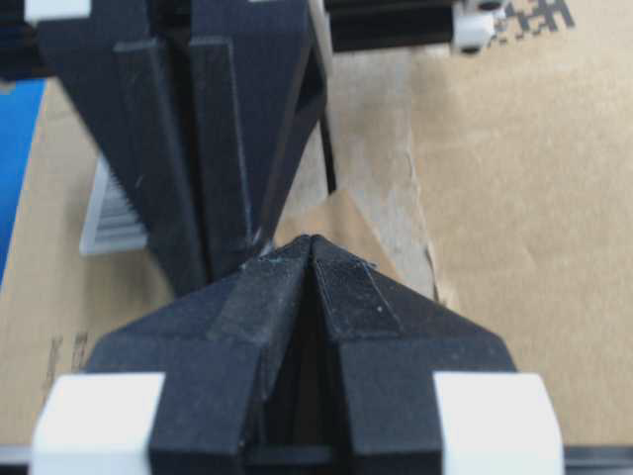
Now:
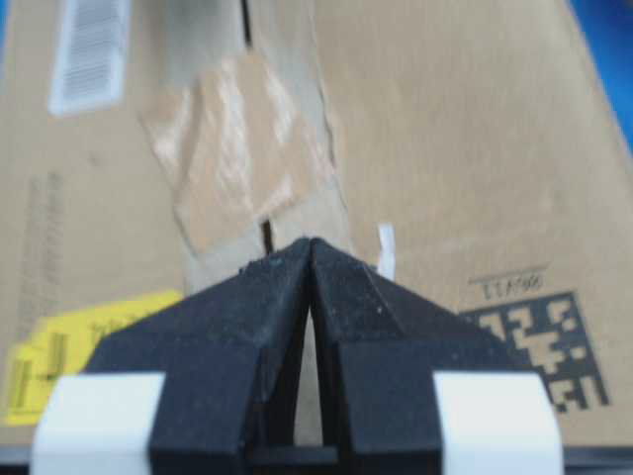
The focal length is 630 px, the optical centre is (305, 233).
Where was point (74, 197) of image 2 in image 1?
[76, 314]
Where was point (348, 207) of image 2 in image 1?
hidden
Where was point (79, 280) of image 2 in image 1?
hidden
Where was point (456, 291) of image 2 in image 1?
out of view
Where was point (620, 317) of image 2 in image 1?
out of view
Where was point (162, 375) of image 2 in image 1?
on the gripper
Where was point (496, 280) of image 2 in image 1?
out of view
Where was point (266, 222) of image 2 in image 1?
hidden
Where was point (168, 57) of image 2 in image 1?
hidden
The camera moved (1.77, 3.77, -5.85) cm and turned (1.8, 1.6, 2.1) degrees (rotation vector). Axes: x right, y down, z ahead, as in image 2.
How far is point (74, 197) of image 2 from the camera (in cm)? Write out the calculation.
In image 1: (76, 314)
Lens distortion: small
Corrected for the turn = (76, 314) rotated by (-1.8, -1.6, -2.1) degrees = (58, 344)
Disparity in y = 344 - 197 = 147 px
Pixels from centre = 344 - 233 = 111 px
Depth = (focal length · move down - pixels from centre · move ahead) / disparity = (630 · 3.77 - 111 · (-5.85)) / 147 = (2375.1 - (-649.35)) / 147 = 3024.45 / 147 = 20.6 cm
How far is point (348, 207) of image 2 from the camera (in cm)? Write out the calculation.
In image 1: hidden, so can't triangulate
Depth ≈ 18.1 cm
